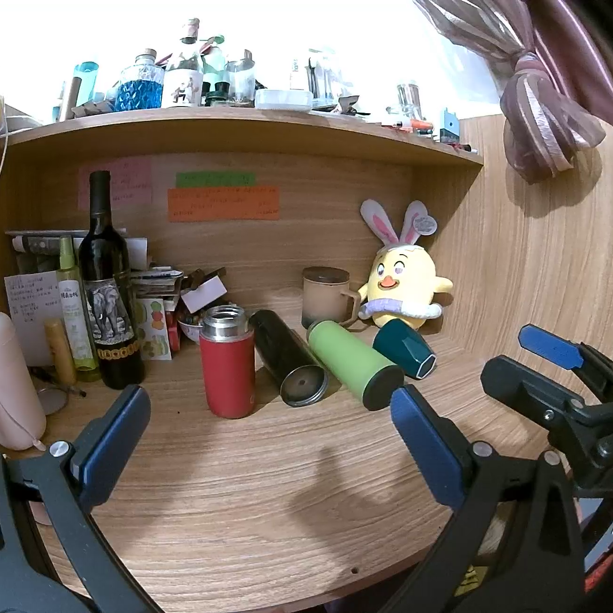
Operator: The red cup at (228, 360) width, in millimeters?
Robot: around 58 mm
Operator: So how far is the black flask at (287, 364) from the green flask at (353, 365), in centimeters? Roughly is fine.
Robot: around 8 cm
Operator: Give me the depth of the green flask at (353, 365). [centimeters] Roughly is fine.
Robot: around 35 cm
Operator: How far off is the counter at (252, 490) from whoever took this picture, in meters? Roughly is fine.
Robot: around 0.23 m
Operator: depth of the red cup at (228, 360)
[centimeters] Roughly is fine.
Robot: around 30 cm
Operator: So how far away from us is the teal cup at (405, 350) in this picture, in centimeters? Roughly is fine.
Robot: around 39 cm
